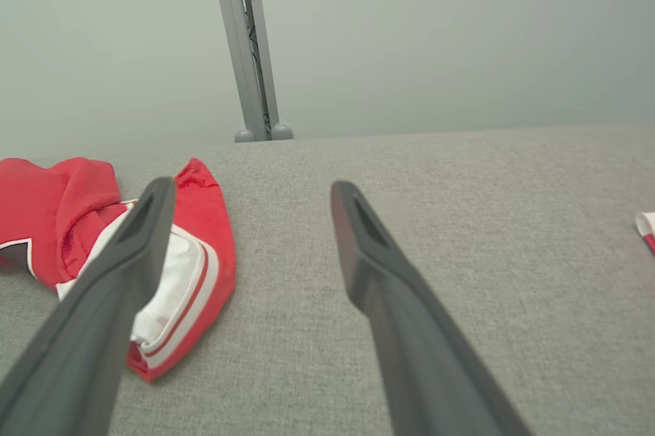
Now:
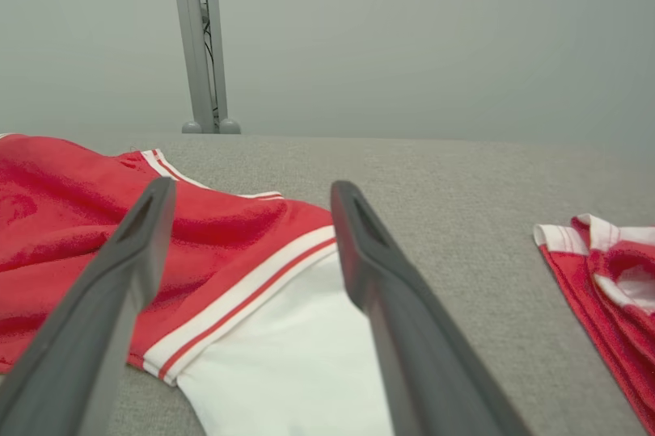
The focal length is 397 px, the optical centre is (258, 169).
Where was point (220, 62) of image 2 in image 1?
[268, 68]
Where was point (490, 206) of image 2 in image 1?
[581, 196]
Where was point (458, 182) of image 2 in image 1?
[541, 173]
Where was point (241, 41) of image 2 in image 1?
[288, 45]
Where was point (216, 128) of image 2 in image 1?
[268, 135]
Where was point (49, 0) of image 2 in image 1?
[102, 25]
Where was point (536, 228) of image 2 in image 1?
[639, 217]
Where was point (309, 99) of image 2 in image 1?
[361, 97]
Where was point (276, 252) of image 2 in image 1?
hidden
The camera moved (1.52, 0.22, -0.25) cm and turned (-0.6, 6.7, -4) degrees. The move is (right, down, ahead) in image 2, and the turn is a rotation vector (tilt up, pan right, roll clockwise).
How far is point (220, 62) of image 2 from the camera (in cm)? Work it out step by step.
Same point in image 1: (268, 68)
Lens distortion: small
Without the rotation = (268, 68) rotated by (0.6, -6.7, 4) degrees = (229, 63)
Parallax in x = 229 - 220 = 9 px, too small to triangulate
Depth by eye ≈ 71.0 cm
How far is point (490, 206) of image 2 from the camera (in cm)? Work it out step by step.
Same point in image 1: (581, 196)
Lens distortion: too large to triangulate
Depth by eye ≈ 30.4 cm
